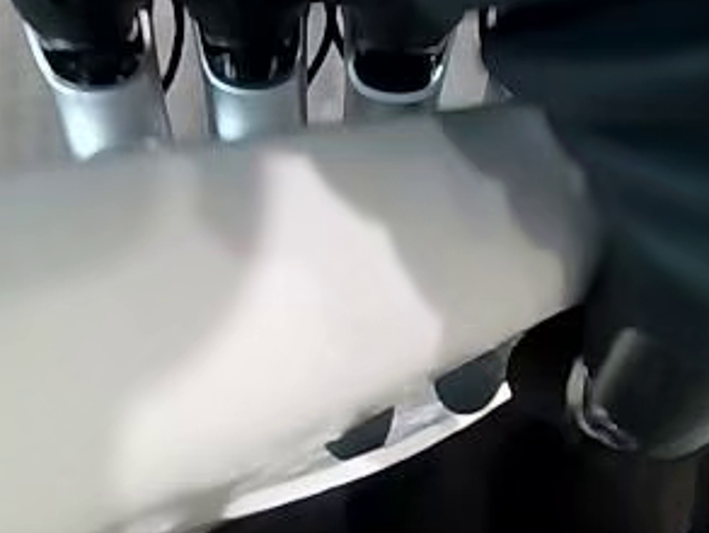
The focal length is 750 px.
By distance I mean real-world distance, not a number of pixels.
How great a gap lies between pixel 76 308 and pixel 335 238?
0.079ft

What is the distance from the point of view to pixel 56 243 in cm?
5.8

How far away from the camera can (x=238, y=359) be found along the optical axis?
6.5 cm

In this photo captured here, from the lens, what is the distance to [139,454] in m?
0.061

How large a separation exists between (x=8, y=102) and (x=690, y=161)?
0.748 metres

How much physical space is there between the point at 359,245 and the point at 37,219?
28 millimetres

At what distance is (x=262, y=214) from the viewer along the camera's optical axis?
67mm

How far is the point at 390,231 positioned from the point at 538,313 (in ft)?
0.078

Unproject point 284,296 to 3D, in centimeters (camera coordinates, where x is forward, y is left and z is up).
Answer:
(6.7, 0.6, -0.3)

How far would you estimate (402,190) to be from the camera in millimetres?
75

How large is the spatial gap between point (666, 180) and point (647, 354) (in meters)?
0.028

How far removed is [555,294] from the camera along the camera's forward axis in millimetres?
87

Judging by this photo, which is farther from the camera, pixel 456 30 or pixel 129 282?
pixel 456 30

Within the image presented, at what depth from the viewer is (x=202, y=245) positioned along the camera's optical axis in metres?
0.063

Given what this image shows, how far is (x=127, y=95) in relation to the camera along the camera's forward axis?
11.7 centimetres

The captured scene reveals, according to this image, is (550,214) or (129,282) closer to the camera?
(129,282)

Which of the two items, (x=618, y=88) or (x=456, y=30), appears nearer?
(x=618, y=88)

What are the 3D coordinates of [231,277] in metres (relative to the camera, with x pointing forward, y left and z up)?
(0.064, 0.011, -0.001)

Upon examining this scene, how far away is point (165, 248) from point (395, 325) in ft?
0.081

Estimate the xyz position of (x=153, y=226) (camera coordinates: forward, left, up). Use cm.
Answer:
(6.2, 1.6, 0.3)

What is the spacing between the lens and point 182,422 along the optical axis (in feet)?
0.206
